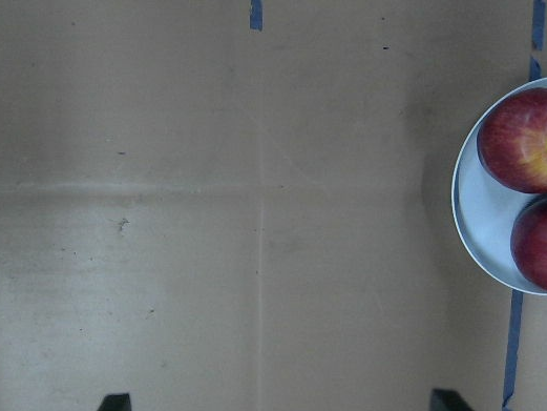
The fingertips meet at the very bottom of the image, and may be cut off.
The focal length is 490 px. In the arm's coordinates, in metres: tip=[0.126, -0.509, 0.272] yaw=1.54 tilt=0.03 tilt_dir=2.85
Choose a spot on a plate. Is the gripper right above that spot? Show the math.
Plate: pixel (485, 206)
Spot straight below the gripper: (255, 270)
Gap right in the image ≈ 0.197 m
Gap up in the image ≈ 0.052 m
Image right, in the arm's axes = (cos(yaw), sin(yaw)) = (cos(1.54), sin(1.54)) = (0.031, 1.000)
Image up, in the arm's axes = (-sin(yaw), cos(yaw)) = (-1.000, 0.031)
Move = gap right * image right + gap up * image up = 0.197 * (0.031, 1.000) + 0.052 * (-1.000, 0.031) = (-0.046, 0.199) m
Target = tip + move = (0.126, -0.509) + (-0.046, 0.199) = (0.080, -0.310) m
Distance to move = sqrt((-0.046)^2 + 0.199^2) = 0.204 m
Lined up (within 0.02 m)? 0.204 >= 0.02, so no
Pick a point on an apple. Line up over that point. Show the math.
Apple: pixel (527, 132)
Spot straight below the gripper: (255, 270)
Gap right in the image ≈ 0.194 m
Gap up in the image ≈ 0.106 m
Image right, in the arm's axes = (cos(yaw), sin(yaw)) = (cos(1.54), sin(1.54)) = (0.031, 1.000)
Image up, in the arm's axes = (-sin(yaw), cos(yaw)) = (-1.000, 0.031)
Move = gap right * image right + gap up * image up = 0.194 * (0.031, 1.000) + 0.106 * (-1.000, 0.031) = (-0.100, 0.197) m
Target = tip + move = (0.126, -0.509) + (-0.100, 0.197) = (0.026, -0.312) m
Distance to move = sqrt((-0.100)^2 + 0.197^2) = 0.221 m
Already lined up (within 0.02 m)? 0.221 >= 0.02, so no
